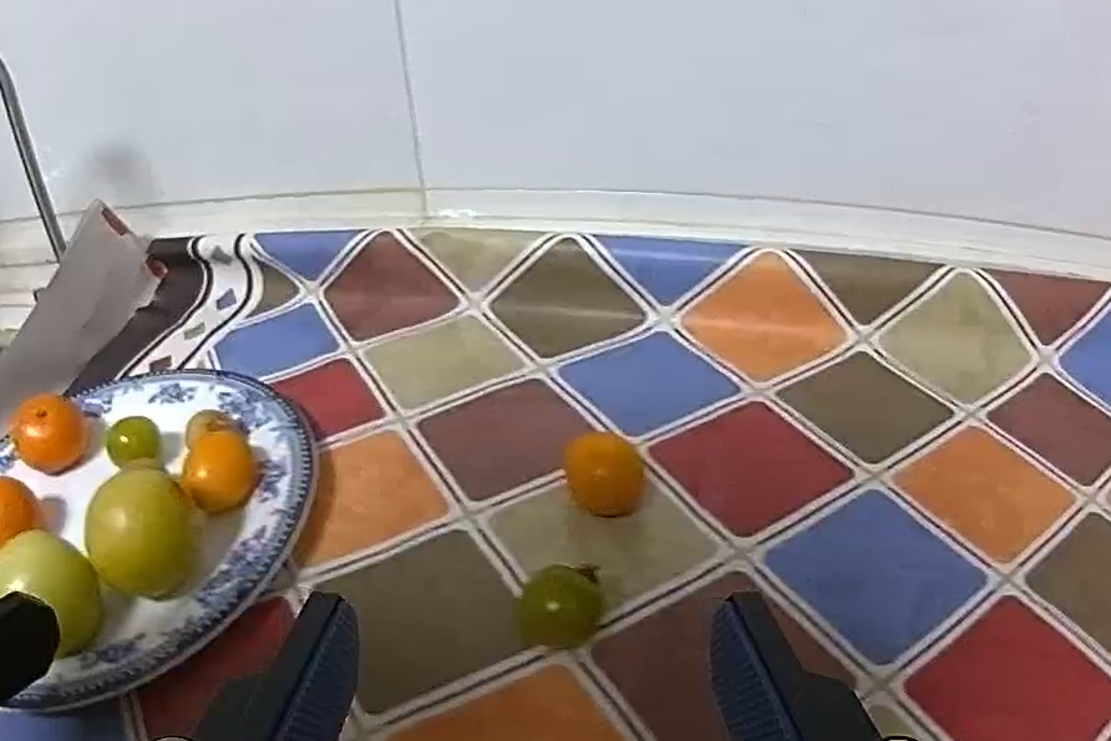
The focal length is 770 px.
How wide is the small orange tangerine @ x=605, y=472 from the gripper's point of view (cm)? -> Roughly 3.2 cm
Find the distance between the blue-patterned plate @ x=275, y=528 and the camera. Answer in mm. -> Roughly 294 mm
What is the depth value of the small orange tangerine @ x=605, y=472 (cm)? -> Roughly 29.3 cm
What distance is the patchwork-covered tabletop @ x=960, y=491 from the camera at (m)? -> Roughly 0.296 m
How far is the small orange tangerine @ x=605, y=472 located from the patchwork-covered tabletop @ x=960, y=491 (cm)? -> Roughly 15.9 cm
